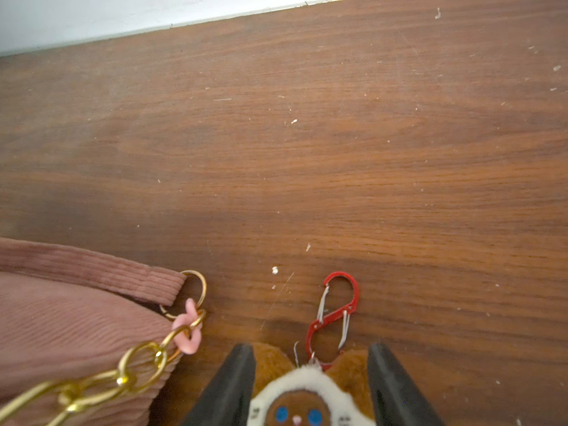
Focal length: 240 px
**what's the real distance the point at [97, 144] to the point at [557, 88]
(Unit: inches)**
about 18 inches

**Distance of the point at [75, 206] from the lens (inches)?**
about 11 inches

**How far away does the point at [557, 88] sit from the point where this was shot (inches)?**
about 6 inches

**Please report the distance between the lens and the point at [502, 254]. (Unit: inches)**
about 5 inches

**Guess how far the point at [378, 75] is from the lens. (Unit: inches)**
about 9 inches

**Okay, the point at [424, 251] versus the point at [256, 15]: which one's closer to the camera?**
the point at [424, 251]

